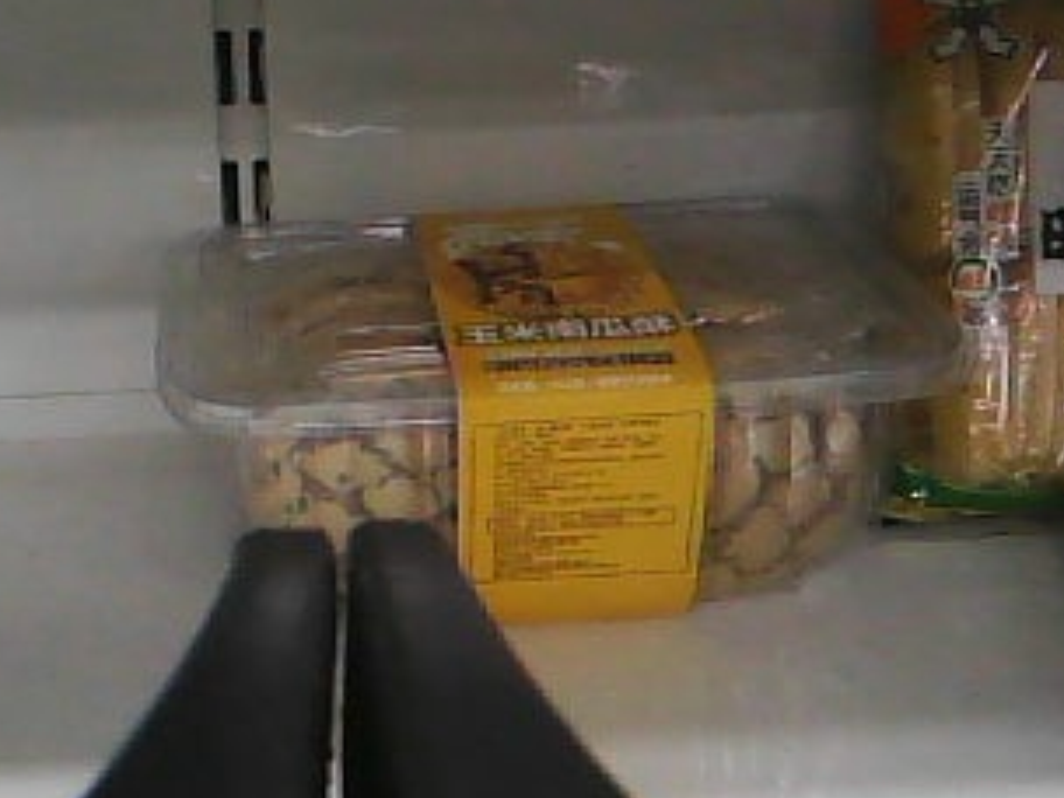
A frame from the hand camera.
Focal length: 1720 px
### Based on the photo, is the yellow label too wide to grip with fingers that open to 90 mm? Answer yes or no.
no

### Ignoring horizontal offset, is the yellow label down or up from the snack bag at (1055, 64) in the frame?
down

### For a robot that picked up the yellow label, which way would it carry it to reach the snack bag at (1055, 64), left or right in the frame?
right

